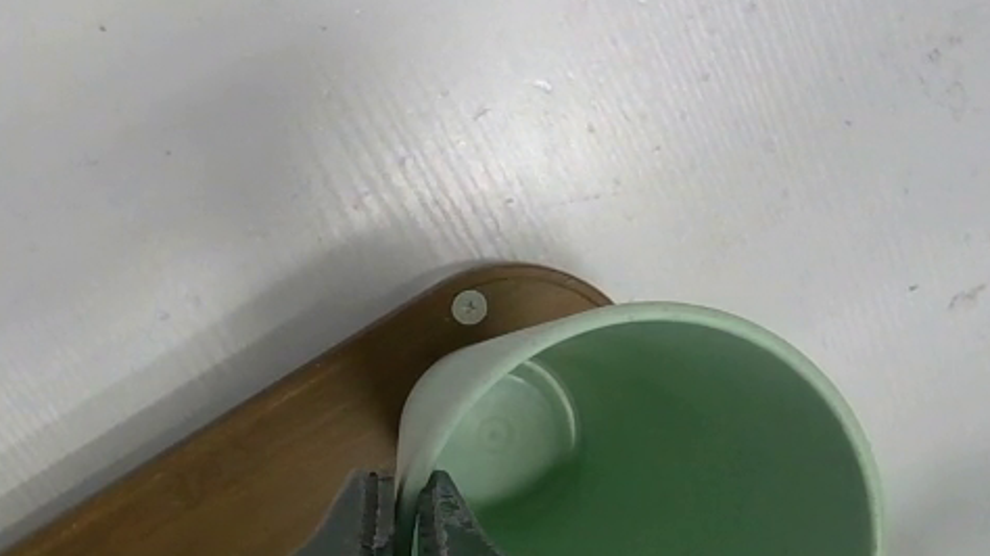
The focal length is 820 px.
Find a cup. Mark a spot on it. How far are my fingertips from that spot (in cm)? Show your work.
Where the fingertips would meet: at (408, 488), depth ≈ 14.9 cm
Cup: at (654, 458), depth ≈ 20.8 cm
Ahead = object depth - fingertip depth = 20.8 - 14.9 = 5.9 cm
Right of the fingertips ≈ 6.3 cm
Down from the fingertips ≈ 0.0 cm
Total distance = √(ahead² + right² + down²) = √(5.9² + 6.3² + 0.0²) = 8.6 cm
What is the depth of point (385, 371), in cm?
26.6
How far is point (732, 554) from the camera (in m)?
0.175
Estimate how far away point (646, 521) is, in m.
0.207
